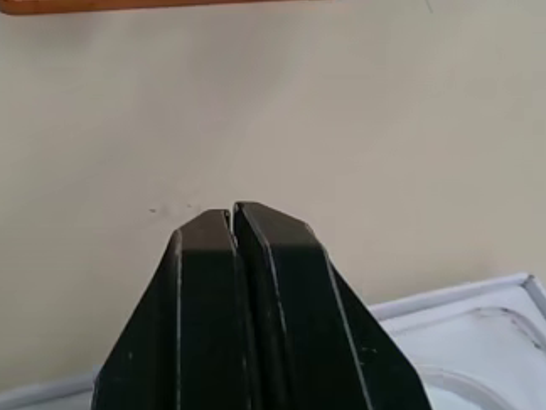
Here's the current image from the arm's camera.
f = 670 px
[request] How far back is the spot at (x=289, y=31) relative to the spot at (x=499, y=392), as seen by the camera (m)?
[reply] 0.097
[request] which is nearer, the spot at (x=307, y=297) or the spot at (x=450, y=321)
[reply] spot at (x=307, y=297)
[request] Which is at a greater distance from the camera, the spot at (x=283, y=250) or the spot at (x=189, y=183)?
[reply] spot at (x=189, y=183)
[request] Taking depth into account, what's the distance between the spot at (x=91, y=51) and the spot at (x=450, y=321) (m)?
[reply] 0.167
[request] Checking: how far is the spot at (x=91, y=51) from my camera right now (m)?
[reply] 0.260
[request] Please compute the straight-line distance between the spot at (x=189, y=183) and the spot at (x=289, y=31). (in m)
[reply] 0.098
